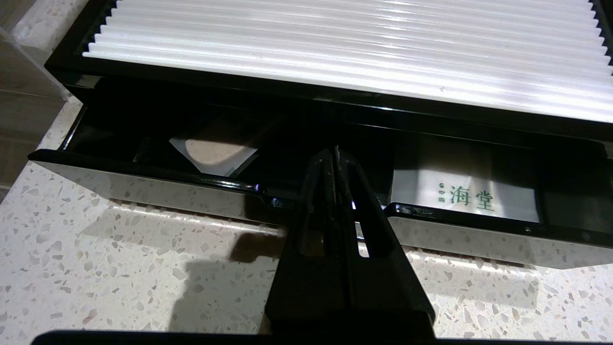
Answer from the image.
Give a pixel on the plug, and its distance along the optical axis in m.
I can't find the plug in this picture.
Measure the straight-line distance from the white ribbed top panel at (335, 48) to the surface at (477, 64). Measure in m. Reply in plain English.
I get 0.051 m.
